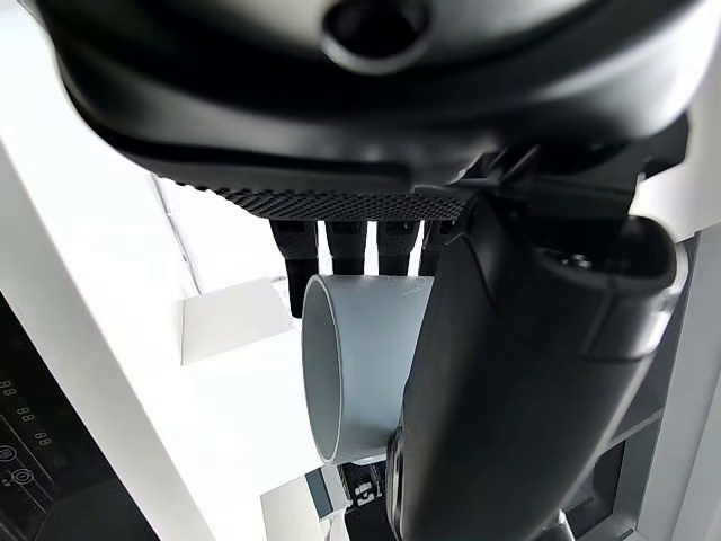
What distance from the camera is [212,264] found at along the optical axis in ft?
2.502

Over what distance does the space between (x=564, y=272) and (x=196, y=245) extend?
0.783 metres

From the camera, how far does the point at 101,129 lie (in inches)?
2.13

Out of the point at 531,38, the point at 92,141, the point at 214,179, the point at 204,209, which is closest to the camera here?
the point at 531,38

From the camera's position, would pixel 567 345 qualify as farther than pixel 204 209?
No

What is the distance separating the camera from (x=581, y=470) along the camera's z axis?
6.7 cm

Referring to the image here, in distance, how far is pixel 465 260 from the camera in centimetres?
6.6

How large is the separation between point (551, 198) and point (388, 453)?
0.108 m

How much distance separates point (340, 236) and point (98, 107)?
0.098 m

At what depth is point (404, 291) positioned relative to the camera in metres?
0.138

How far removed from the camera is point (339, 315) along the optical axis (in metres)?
0.131

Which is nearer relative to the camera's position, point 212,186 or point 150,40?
point 150,40

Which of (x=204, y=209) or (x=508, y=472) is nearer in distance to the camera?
(x=508, y=472)

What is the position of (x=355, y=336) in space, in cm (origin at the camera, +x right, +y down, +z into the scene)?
(-0.8, 2.0, 12.7)

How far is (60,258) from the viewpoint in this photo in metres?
0.221

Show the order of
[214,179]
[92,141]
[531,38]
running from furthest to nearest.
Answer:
[92,141]
[214,179]
[531,38]

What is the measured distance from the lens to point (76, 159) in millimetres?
246

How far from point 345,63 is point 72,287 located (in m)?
0.272

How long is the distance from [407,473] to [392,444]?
33mm

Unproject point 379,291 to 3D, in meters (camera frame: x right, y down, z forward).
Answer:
(0.001, 0.003, 0.139)

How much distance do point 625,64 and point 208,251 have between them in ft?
2.677

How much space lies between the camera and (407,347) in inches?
4.98

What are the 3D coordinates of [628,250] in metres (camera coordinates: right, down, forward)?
(0.041, -0.005, 0.056)
